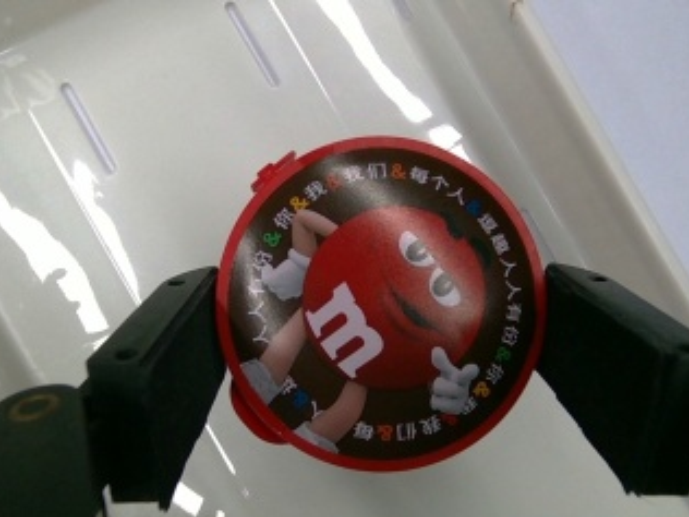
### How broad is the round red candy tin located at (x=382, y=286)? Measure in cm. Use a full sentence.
Edge to edge, the round red candy tin located at (x=382, y=286) spans 5.7 centimetres.

